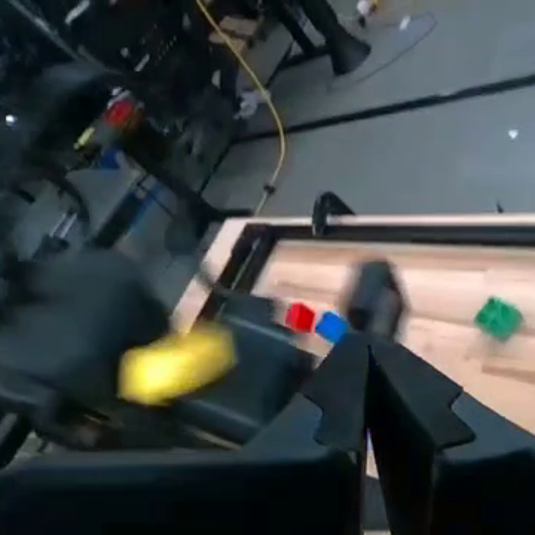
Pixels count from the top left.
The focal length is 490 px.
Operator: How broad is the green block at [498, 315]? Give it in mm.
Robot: 39 millimetres
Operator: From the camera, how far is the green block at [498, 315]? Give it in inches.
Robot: 18.1 inches
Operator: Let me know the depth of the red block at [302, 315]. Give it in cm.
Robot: 62.5 centimetres
